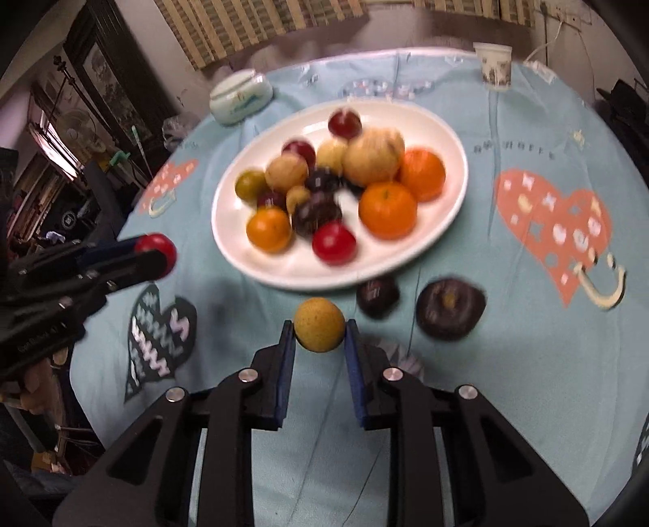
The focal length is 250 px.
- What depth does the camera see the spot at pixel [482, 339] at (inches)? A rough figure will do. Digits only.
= 5
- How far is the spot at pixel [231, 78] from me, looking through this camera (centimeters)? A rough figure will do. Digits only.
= 38
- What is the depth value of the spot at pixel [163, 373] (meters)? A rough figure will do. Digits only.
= 0.19
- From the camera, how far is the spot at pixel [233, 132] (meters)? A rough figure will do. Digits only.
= 0.40
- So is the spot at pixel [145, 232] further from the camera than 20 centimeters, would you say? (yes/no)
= Yes.
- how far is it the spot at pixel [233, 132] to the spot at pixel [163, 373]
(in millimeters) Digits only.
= 409
